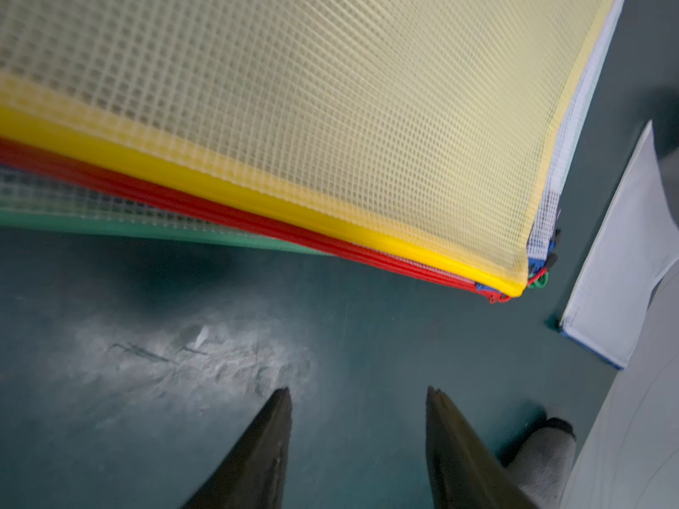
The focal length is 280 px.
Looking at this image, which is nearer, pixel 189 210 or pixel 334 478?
pixel 189 210

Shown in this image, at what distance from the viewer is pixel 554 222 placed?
0.209 m

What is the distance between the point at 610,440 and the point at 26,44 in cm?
84.5

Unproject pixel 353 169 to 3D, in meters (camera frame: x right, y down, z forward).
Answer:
(0.006, -0.033, 0.116)

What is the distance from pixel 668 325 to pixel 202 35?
2.595 feet

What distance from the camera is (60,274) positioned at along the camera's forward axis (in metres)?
0.096

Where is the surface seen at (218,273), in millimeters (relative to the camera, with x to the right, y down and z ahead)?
(-47, 7, 117)

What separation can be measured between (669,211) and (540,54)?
43.8 centimetres

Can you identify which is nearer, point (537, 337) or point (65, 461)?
point (65, 461)

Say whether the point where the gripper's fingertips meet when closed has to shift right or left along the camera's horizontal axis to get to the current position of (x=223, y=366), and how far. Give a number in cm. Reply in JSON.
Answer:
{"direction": "left", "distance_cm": 5.8}

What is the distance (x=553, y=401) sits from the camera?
349 millimetres

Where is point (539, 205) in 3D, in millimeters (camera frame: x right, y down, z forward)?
(149, -34, 198)

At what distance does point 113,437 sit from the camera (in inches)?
4.62

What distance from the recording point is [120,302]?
0.106m

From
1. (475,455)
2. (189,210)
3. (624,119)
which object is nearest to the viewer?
(475,455)

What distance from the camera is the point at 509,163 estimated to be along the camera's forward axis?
0.166 meters

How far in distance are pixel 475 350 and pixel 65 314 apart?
0.240 meters

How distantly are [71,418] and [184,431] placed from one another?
3.8 centimetres

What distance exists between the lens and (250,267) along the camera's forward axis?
123mm

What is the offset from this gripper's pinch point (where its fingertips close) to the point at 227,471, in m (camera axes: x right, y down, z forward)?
(-0.033, -0.004, -0.029)

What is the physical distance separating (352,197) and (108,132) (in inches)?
2.91

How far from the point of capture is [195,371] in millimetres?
124

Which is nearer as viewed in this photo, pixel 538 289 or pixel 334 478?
pixel 334 478

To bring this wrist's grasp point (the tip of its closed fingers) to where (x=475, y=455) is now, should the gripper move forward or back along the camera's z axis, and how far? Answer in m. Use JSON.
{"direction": "back", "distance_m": 0.031}

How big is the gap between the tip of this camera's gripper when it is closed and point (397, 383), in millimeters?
103

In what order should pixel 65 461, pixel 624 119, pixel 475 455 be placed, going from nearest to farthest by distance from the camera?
pixel 475 455
pixel 65 461
pixel 624 119

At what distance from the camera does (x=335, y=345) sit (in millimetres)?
155
